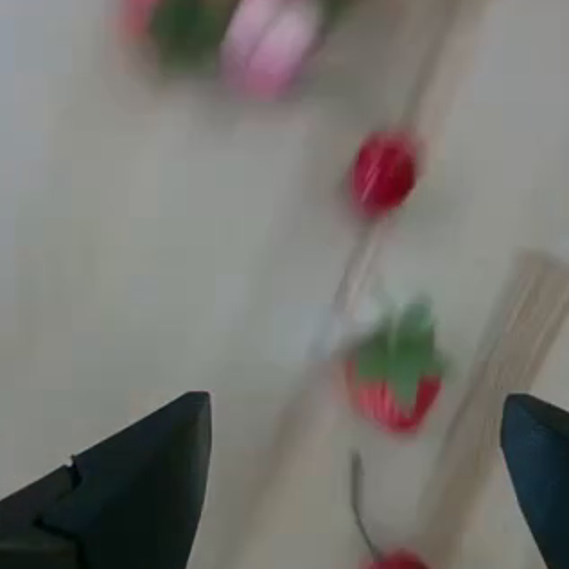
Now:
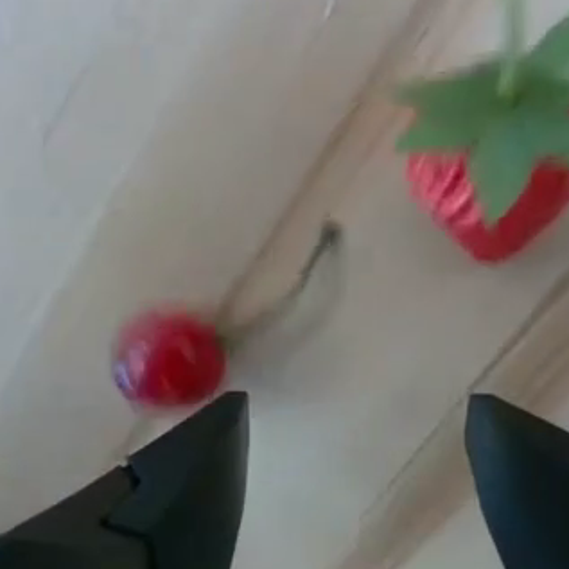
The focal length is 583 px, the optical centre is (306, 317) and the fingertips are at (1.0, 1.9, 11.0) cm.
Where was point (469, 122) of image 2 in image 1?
[380, 365]
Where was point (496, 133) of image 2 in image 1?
[395, 368]
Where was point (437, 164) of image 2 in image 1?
[369, 389]
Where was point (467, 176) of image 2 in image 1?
[387, 392]
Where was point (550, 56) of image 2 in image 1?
[408, 326]
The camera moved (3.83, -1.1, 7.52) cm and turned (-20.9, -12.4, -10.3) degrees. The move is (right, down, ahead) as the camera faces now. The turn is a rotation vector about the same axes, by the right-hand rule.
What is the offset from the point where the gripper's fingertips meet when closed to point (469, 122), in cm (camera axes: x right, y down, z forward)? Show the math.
In image 1: (380, 365)
Lens distortion: small
Corrected for the turn = (380, 365) rotated by (20.9, 12.4, 10.3) degrees = (529, 171)
Parallax in x = 529 - 469 = 60 px
Pixels from centre = 529 - 306 = 223 px
Depth = (focal length * move right - pixels from centre * move ahead) / parallax = (583 * 3.83 - 223 * 7.52) / 60 = (2232.89 - 1676.96) / 60 = 555.93 / 60 = 9.3 cm
Right of the camera = (x - centre x) * depth / focal length = (469 - 306) * 9.3 / 583 = 2.6 cm
Down from the camera = (y - centre y) * depth / focal length = (122 - 317) * 9.3 / 583 = -3.1 cm
From the fingertips = (right, down, depth) - fingertips = (2.6, -3.1, 9.3) - (1.0, 1.9, 11.0) = (1.6, -5.0, -1.7) cm
Between the fingers? no
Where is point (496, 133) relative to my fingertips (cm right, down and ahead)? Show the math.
In image 1: (395, 368)
Lens distortion: small
Corrected for the turn = (395, 368) rotated by (20.9, 12.4, 10.3) degrees = (545, 177)
Parallax in x = 545 - 496 = 49 px
Pixels from centre = 545 - 306 = 239 px
Depth = (focal length * move right - pixels from centre * move ahead) / parallax = (583 * 3.83 - 239 * 7.52) / 49 = (2232.89 - 1797.28) / 49 = 435.61 / 49 = 8.9 cm
Right of the camera = (x - centre x) * depth / focal length = (496 - 306) * 8.9 / 583 = 2.9 cm
Down from the camera = (y - centre y) * depth / focal length = (133 - 317) * 8.9 / 583 = -2.8 cm
From the fingertips = (right, down, depth) - fingertips = (2.9, -2.8, 8.9) - (1.0, 1.9, 11.0) = (1.9, -4.7, -2.1) cm
Between the fingers? no
